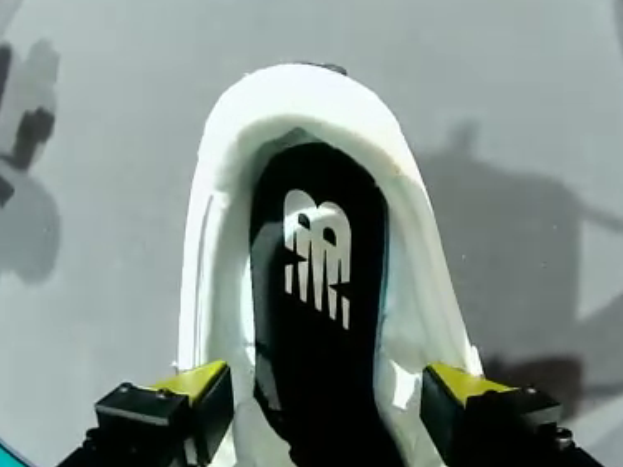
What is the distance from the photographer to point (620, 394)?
0.181 m

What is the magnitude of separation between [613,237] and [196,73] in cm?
30.4

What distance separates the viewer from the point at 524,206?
185 mm

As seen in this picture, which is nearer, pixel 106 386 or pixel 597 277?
pixel 597 277

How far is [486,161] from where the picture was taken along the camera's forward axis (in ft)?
0.610

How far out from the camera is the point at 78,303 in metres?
0.202

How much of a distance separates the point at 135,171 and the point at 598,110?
321 mm

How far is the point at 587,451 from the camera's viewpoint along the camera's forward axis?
18.3 cm

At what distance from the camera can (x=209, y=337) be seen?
0.114 m

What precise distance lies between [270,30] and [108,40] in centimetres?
12.6

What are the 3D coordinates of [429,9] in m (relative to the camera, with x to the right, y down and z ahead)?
(0.073, -0.147, 0.185)

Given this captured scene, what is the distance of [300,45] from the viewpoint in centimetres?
19.1

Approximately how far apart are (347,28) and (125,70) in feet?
0.492

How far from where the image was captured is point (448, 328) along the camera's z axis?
98 millimetres

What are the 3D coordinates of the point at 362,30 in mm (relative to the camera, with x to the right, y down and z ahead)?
(28, -125, 188)
